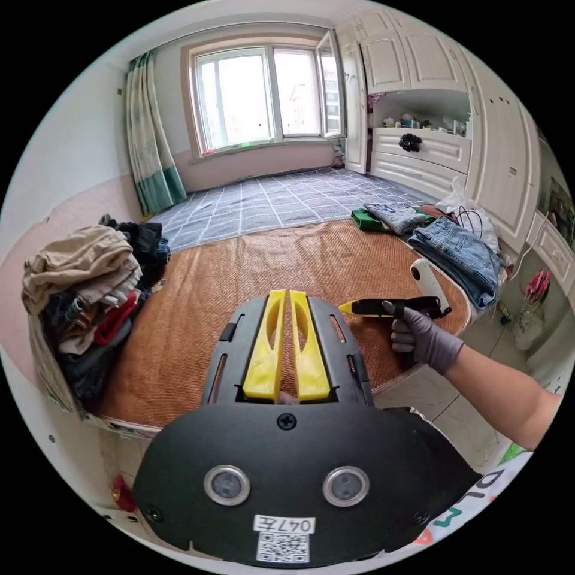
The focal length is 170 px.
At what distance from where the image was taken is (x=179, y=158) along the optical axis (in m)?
2.210

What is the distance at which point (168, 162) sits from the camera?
2151mm
